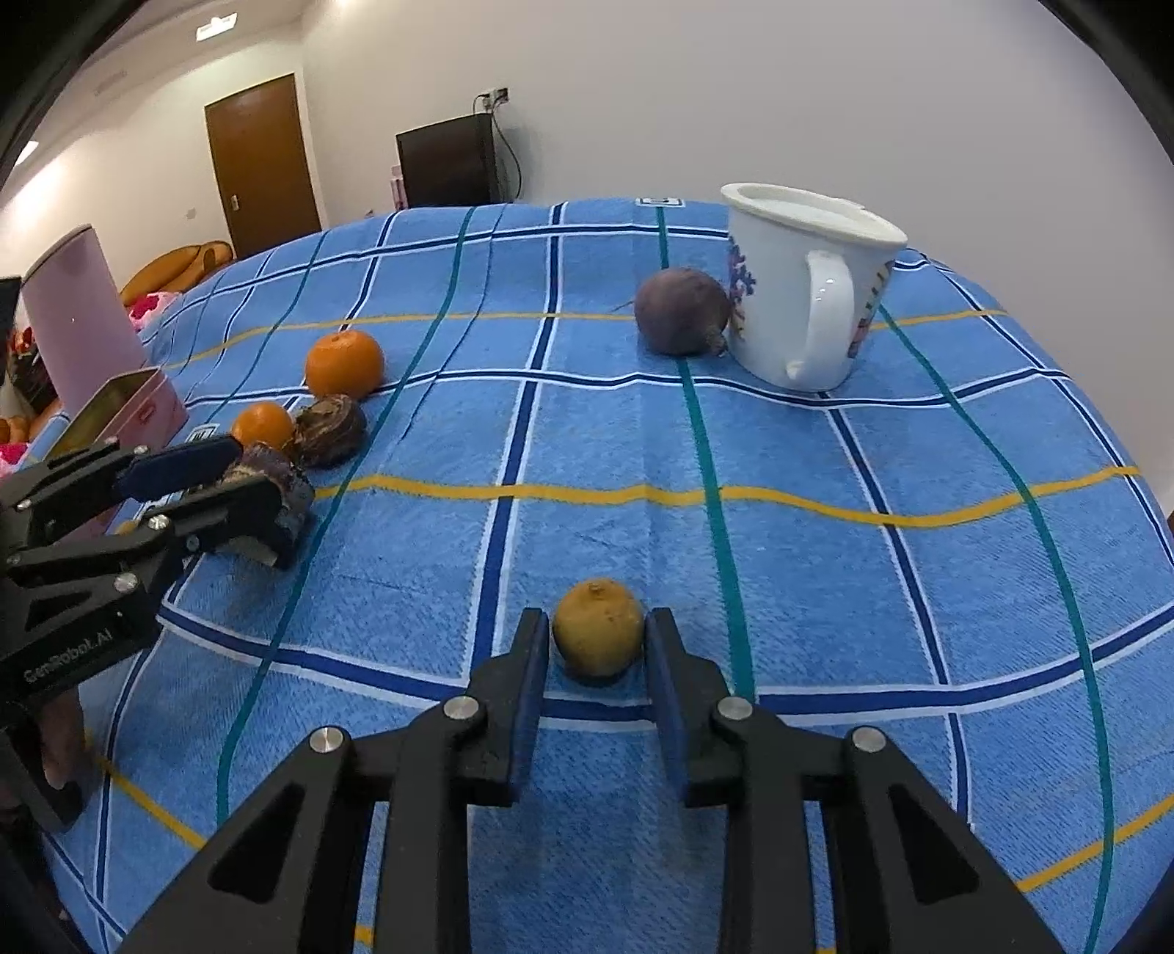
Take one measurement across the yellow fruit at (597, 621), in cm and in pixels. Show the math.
True size ≈ 2.8 cm
Edges: (597, 578), (597, 684)
Apparent size = 684 − 578 = 106 px
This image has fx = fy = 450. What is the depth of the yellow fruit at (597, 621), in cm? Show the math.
Distance = focal length × true size / apparent size = 450 × 2.8 / 106 = 11.9 cm
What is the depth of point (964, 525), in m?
0.141
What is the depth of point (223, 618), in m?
0.129
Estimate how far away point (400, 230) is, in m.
0.299
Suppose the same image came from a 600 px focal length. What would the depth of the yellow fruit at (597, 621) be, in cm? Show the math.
Distance = focal length × true size / apparent size = 600 × 2.8 / 106 = 15.8 cm
